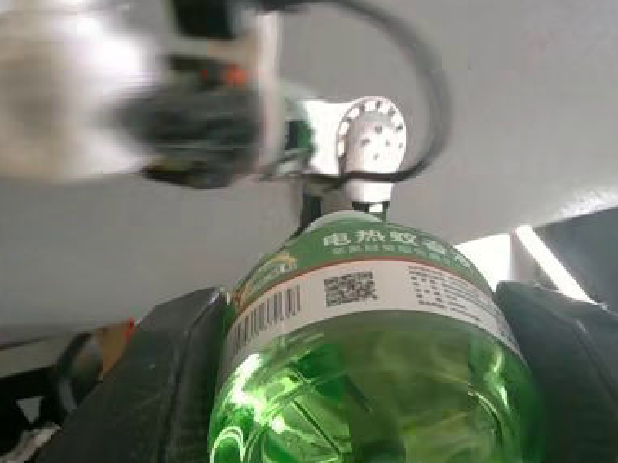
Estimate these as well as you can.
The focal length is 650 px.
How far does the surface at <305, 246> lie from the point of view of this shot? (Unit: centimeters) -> About 8.9 cm
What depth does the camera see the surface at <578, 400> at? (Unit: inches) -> About 2.8 in
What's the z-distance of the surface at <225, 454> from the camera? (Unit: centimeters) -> About 7.9 cm
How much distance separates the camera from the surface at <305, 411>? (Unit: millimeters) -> About 78 mm
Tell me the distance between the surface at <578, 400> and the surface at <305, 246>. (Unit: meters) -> About 0.039 m
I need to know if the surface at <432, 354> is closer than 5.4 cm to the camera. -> No
